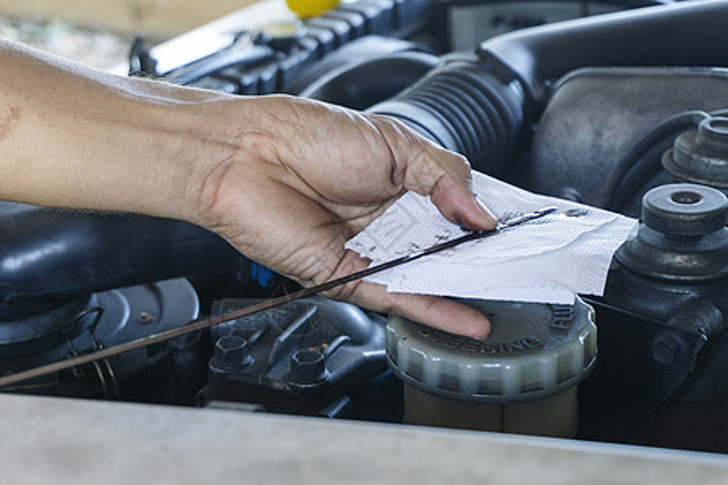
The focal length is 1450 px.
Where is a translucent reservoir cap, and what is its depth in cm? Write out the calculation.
Position in the image: (502, 356)
Edges: (389, 362), (596, 343)
Apparent size = √((596 - 389)² + (362 - 343)²) = 208 px
Physical size ≈ 8.7 cm
Depth = focal length · physical size / apparent size = 1450 · 8.7 / 208 = 60.6 cm
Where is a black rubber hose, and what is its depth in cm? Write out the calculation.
Position in the image: (463, 112)
Edges: (371, 107), (521, 131)
Apparent size = √((521 - 371)² + (131 - 107)²) = 152 px
Physical size ≈ 9.4 cm
Depth = focal length · physical size / apparent size = 1450 · 9.4 / 152 = 89.7 cm
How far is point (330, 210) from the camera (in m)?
0.759
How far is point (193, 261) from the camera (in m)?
0.764
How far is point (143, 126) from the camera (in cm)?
70.7
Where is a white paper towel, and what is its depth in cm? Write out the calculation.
Position in the image: (502, 254)
Edges: (347, 244), (615, 248)
Apparent size = √((615 - 347)² + (248 - 244)²) = 268 px
Physical size ≈ 12.3 cm
Depth = focal length · physical size / apparent size = 1450 · 12.3 / 268 = 66.5 cm
